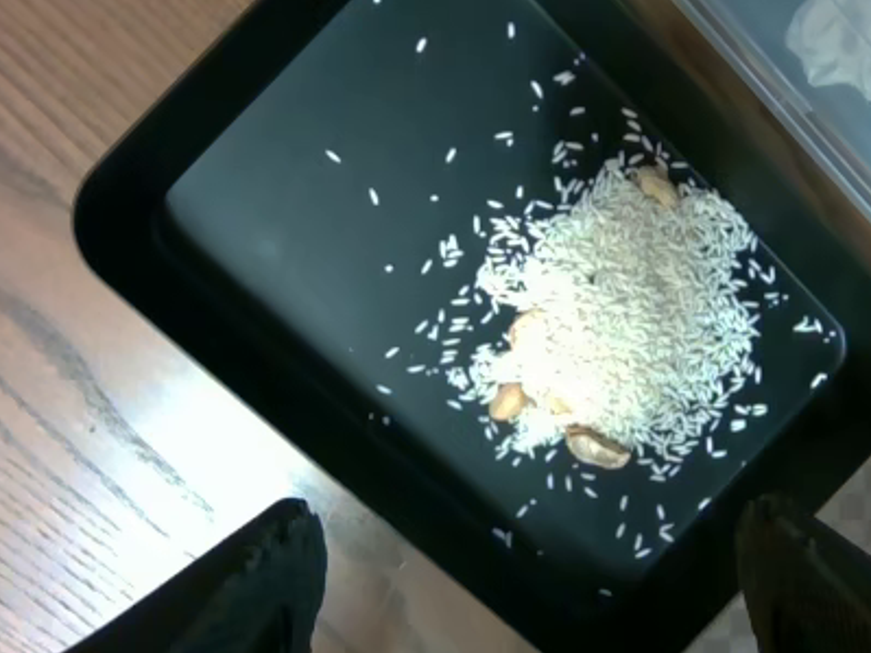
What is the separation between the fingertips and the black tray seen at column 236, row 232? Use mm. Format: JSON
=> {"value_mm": 213}
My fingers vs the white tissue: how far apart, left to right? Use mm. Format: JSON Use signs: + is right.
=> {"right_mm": 113}
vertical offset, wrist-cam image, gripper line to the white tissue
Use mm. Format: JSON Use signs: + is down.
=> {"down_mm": -41}
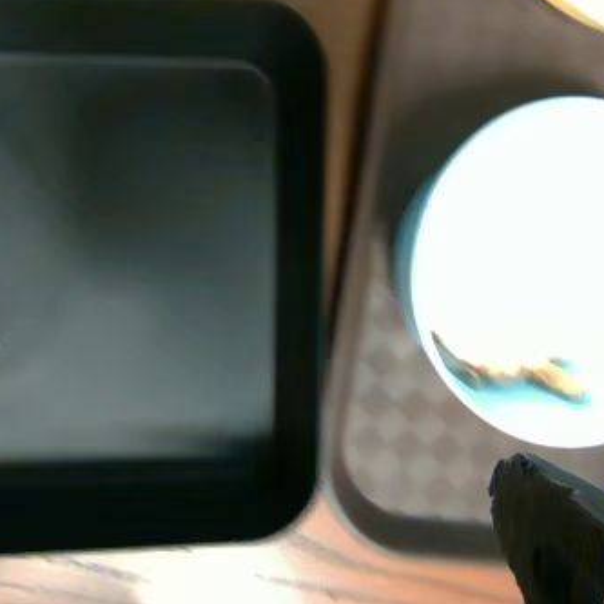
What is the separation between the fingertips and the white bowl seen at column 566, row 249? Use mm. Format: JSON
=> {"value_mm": 220}
